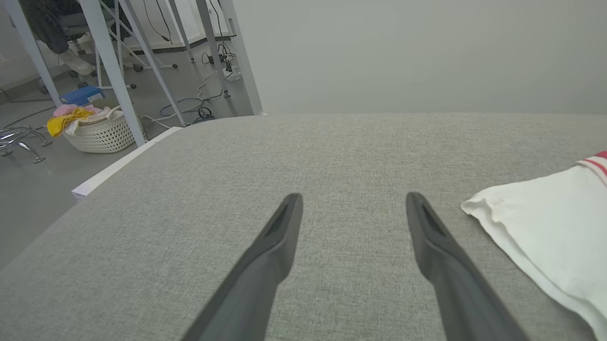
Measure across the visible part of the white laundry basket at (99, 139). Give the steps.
Physical span: about 13.1 cm
Opposite edges: (92, 122), (105, 152)
Apparent span = sqrt((105 - 92)^2 + (152 - 122)^2) = 33 px
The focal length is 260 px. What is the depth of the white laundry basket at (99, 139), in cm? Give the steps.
Distance from the camera = focal length * physical span / apparent span = 260 * 13.1 / 33 = 103.2 cm
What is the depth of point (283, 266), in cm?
8.2
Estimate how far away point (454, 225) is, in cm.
18.5
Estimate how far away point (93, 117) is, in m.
0.990
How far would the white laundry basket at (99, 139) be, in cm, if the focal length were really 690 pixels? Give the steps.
Distance from the camera = focal length * physical span / apparent span = 690 * 13.1 / 33 = 273.9 cm
